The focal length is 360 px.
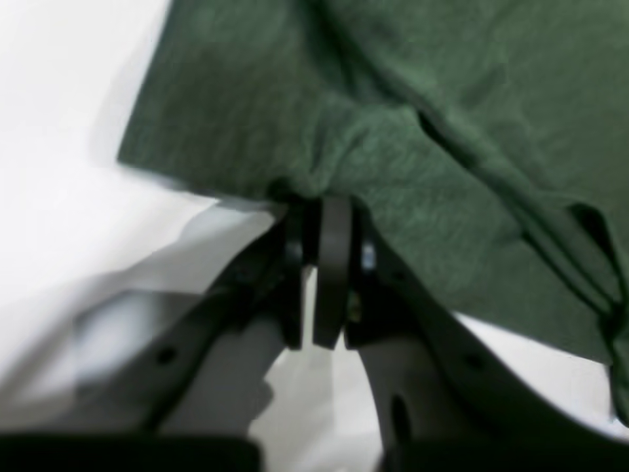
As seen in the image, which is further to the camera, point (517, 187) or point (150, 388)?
point (517, 187)

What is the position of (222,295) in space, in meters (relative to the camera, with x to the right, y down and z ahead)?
(-0.020, 0.013, 0.077)

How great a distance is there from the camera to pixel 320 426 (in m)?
0.146

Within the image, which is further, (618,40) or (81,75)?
(618,40)

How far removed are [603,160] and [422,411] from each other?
24.4 centimetres

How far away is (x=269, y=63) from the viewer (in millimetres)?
116

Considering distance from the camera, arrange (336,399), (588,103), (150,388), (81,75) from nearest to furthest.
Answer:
(150,388) < (81,75) < (336,399) < (588,103)

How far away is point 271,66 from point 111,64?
1.80 inches

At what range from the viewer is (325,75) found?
0.125 m

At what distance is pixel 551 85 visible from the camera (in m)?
0.190

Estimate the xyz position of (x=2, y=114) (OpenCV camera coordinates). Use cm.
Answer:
(-7.8, -3.0, 9.0)

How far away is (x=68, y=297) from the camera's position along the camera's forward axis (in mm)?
102

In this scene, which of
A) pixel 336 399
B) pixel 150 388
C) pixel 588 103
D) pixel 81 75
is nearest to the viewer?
pixel 150 388

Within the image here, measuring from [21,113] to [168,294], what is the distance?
0.061 m

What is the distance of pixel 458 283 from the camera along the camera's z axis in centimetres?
16.5

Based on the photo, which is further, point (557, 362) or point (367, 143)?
point (557, 362)

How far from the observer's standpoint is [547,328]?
0.664ft

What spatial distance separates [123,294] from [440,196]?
12.5 cm

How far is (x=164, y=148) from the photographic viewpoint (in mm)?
104

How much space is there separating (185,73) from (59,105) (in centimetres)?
3.4

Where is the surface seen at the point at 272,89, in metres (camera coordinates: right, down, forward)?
(-0.013, -0.048, 0.117)

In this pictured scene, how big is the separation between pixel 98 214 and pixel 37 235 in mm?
15

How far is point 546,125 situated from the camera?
192mm
